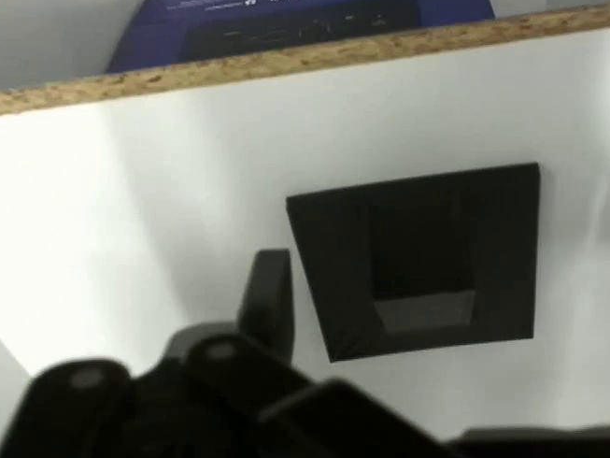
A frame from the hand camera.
<question>The surface at (x=252, y=317) and the surface at (x=467, y=101): which is further from the camera?</question>
<answer>the surface at (x=467, y=101)</answer>
<question>The surface at (x=481, y=51) and the surface at (x=529, y=237): which is further from the camera?</question>
<answer>the surface at (x=529, y=237)</answer>
<question>what is distance of the surface at (x=18, y=236) to the camera</question>
<answer>19.7 cm</answer>
